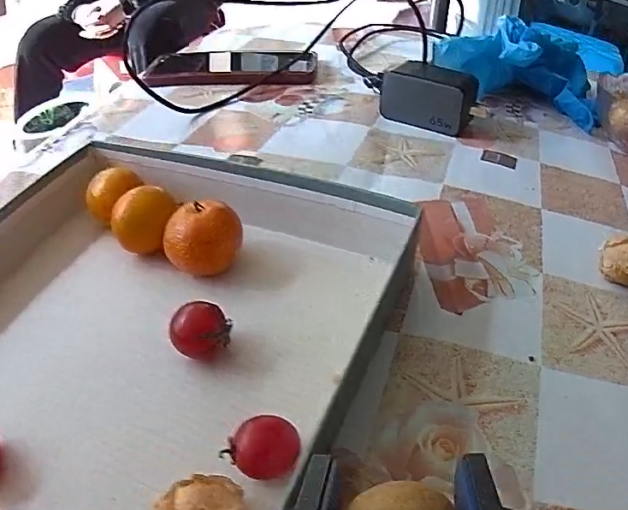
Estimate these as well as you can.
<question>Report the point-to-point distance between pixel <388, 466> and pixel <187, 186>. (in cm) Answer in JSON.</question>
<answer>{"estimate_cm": 18.7}</answer>
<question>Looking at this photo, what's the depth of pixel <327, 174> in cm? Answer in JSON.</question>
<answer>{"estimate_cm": 32.8}</answer>
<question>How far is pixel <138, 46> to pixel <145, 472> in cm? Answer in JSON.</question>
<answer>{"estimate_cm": 120.6}</answer>
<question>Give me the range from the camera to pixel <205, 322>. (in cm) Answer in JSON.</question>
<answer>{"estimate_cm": 20.1}</answer>
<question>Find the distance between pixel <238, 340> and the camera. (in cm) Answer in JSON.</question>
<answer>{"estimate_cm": 22.0}</answer>
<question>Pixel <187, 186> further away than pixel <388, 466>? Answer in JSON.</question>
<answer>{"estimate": true}</answer>
